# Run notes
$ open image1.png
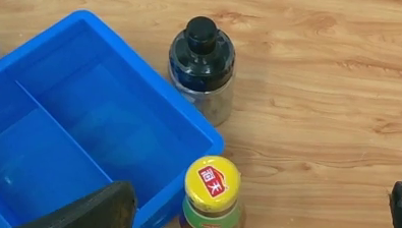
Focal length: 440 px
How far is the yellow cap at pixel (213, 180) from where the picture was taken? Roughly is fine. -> Approximately 259 millimeters.
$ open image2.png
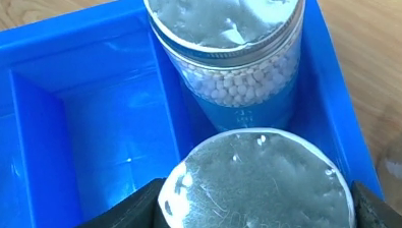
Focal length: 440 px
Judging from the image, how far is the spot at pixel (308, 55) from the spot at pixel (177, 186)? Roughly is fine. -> Approximately 120 millimeters.
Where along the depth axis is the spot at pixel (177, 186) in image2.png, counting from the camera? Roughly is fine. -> Approximately 126 millimeters.
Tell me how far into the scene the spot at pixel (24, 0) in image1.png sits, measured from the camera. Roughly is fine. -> Approximately 557 millimeters.
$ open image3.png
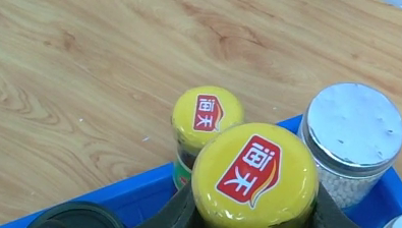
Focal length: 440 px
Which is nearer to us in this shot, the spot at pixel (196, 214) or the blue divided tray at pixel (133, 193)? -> The spot at pixel (196, 214).
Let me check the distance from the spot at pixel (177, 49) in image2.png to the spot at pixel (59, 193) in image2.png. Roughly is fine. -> Approximately 157 millimeters.
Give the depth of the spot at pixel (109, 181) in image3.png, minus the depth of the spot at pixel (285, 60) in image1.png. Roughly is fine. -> -120 millimeters.
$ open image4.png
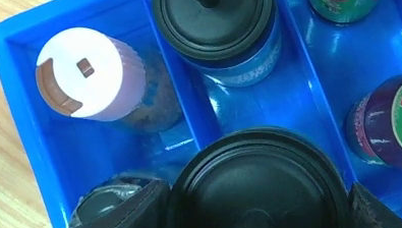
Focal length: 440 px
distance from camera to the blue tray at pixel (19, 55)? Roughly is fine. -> Approximately 283 millimeters.
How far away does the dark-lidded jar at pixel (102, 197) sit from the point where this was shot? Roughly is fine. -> Approximately 226 millimeters.
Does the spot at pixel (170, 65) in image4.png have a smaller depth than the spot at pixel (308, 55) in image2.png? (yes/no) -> No.
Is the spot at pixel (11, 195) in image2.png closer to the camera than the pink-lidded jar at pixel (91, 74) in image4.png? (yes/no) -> No.
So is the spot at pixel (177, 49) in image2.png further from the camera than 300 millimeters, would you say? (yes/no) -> No.
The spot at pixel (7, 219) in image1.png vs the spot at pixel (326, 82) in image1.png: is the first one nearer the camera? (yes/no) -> Yes.
